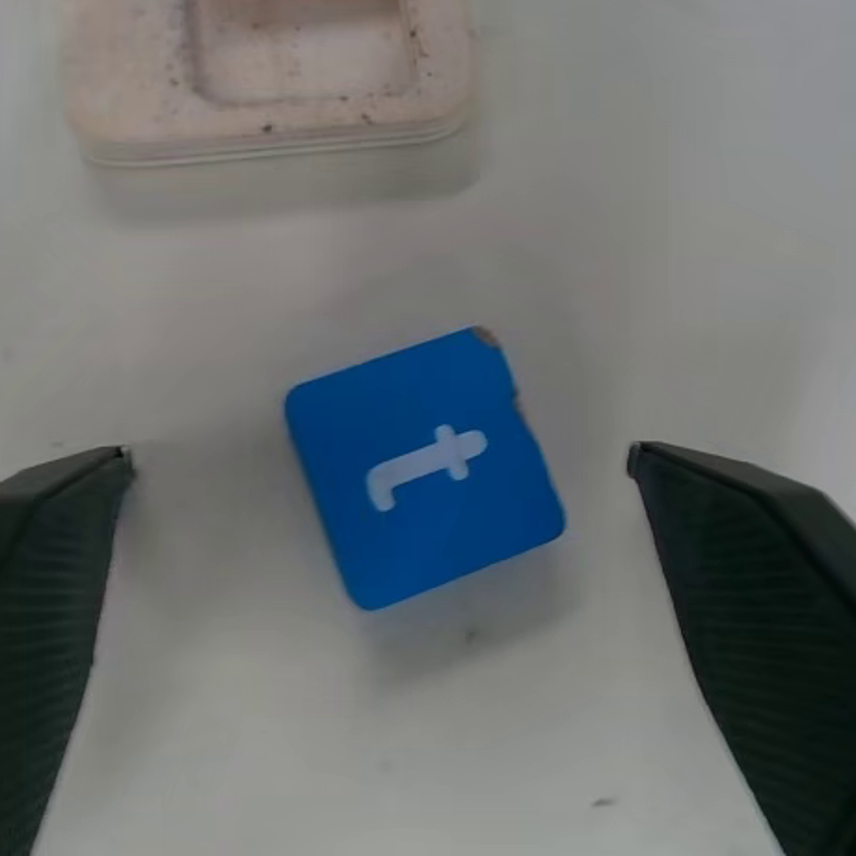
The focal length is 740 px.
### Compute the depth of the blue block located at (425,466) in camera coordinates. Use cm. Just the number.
9.2

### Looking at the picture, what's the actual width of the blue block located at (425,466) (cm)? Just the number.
2.9

